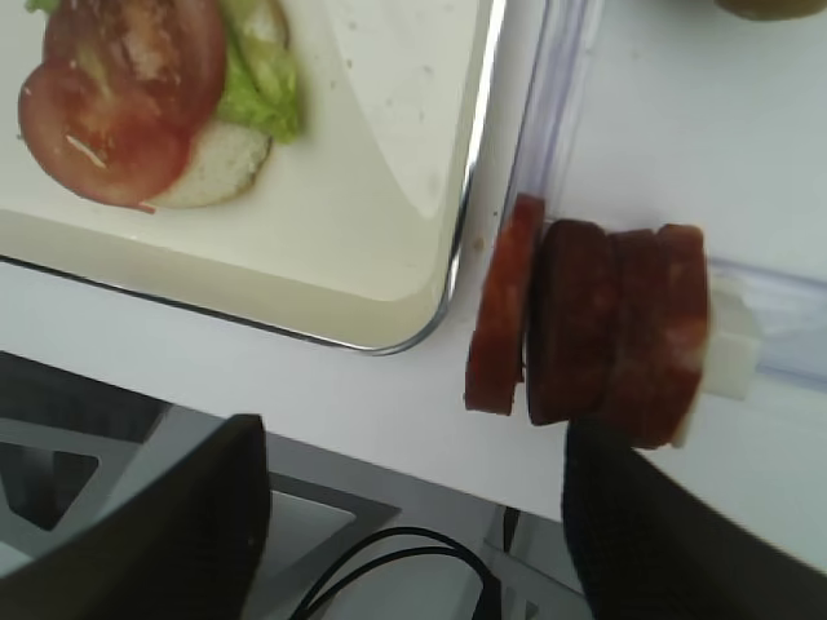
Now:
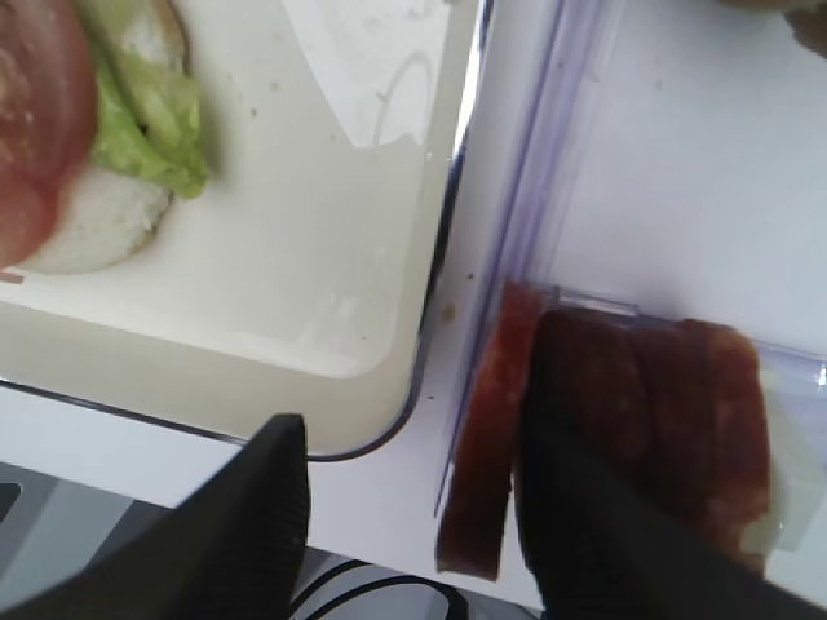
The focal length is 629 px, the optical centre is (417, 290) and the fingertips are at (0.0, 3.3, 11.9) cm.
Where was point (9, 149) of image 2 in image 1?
[158, 105]
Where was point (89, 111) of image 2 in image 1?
[220, 76]
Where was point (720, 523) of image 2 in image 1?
[670, 348]
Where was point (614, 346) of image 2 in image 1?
[596, 236]
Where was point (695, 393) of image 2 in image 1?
[655, 260]
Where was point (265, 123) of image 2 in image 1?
[341, 93]
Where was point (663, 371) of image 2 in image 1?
[633, 249]
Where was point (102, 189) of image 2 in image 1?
[221, 138]
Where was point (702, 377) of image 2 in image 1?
[660, 251]
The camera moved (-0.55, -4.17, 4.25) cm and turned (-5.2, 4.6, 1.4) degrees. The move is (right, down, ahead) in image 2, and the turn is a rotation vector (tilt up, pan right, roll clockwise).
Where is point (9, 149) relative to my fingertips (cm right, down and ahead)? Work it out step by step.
Match in image 1: (158, 105)
Lens distortion: small
Without the rotation = (158, 105) rotated by (5.2, -4.6, -1.4) degrees = (82, 40)
Parallax in y = 40 - 149 = -109 px
Pixels from centre = 40 - 290 = -250 px
Depth = (focal length × move down - pixels from centre × move ahead) / parallax = (629 × (-4.17) - (-250) × 4.25) / (-109) = (-2622.93 - (-1062.5)) / (-109) = -1560.43 / (-109) = 14.3 cm
Right of the camera = (x - centre x) × depth / focal length = (9 - 417) × 14.3 / 629 = -9.3 cm
Down from the camera = (y - centre y) × depth / focal length = (149 - 290) × 14.3 / 629 = -3.2 cm
Offset = (right, down, depth) - fingertips = (-9.3, -3.2, 14.3) - (0.0, 3.3, 11.9) = (-9.3, -6.5, 2.4) cm
Between the fingers? no
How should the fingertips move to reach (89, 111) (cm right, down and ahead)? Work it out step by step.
Match in image 1: (220, 76)
Lens distortion: small
Without the rotation = (220, 76) rotated by (5.2, -4.6, -1.4) degrees = (148, 8)
Parallax in y = 8 - 111 = -103 px
Pixels from centre = 8 - 290 = -282 px
Depth = (focal length × move down - pixels from centre × move ahead) / parallax = (629 × (-4.17) - (-282) × 4.25) / (-103) = (-2622.93 - (-1198.5)) / (-103) = -1424.43 / (-103) = 13.8 cm
Right of the camera = (x - centre x) × depth / focal length = (89 - 417) × 13.8 / 629 = -7.2 cm
Down from the camera = (y - centre y) × depth / focal length = (111 - 290) × 13.8 / 629 = -3.9 cm
Offset = (right, down, depth) - fingertips = (-7.2, -3.9, 13.8) - (0.0, 3.3, 11.9) = (-7.2, -7.2, 1.9) cm
Between the fingers? no
